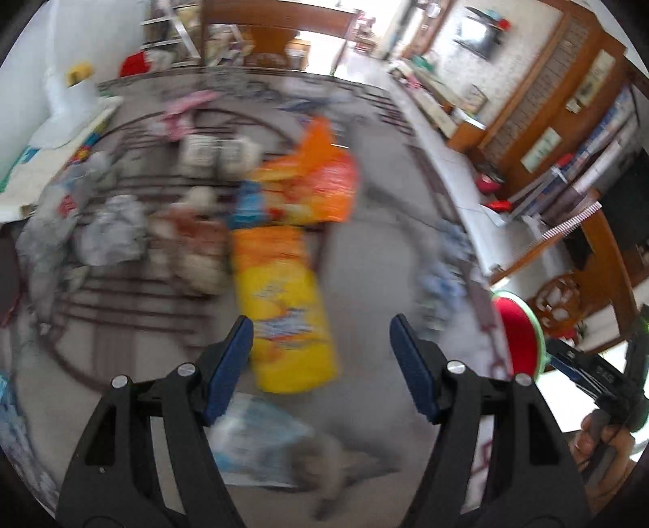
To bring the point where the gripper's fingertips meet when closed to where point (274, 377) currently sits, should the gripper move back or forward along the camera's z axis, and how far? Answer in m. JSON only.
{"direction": "forward", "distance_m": 0.026}

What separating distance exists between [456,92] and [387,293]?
3275mm

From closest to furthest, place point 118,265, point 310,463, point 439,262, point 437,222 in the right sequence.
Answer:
point 310,463 < point 118,265 < point 439,262 < point 437,222

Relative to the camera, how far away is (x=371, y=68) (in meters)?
3.03

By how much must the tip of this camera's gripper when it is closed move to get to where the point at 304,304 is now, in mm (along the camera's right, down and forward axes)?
(-14, 3, 58)

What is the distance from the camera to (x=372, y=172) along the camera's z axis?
34.8 centimetres

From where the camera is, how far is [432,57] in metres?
2.53

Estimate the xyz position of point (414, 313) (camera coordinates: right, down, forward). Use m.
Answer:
(0.099, 0.063, 0.251)

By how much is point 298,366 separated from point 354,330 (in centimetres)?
7.8

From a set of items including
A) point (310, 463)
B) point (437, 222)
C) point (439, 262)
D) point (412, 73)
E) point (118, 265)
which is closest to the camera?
point (310, 463)

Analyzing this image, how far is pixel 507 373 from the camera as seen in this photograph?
9.42 inches

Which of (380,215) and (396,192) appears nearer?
(380,215)

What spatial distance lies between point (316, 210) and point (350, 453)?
0.23 meters

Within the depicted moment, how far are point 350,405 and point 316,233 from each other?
17.6 centimetres

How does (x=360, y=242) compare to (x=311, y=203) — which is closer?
(x=311, y=203)

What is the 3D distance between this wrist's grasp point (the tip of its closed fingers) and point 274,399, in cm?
10.4

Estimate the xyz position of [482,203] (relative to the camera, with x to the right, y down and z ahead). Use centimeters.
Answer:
(137.9, -44.3, 182.1)

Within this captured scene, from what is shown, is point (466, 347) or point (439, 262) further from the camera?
point (439, 262)

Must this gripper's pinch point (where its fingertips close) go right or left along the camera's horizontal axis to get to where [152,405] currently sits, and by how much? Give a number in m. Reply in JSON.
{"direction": "left", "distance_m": 0.057}

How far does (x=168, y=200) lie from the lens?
0.24 metres

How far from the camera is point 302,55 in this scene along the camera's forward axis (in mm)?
1427

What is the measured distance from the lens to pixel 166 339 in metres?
0.18

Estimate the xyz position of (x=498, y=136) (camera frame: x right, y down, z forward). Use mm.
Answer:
(1731, -1170, 1812)

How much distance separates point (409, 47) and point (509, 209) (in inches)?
125.96

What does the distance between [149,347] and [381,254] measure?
0.840 feet

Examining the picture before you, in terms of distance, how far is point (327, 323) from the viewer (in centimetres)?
22.3

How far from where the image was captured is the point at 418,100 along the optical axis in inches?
97.07
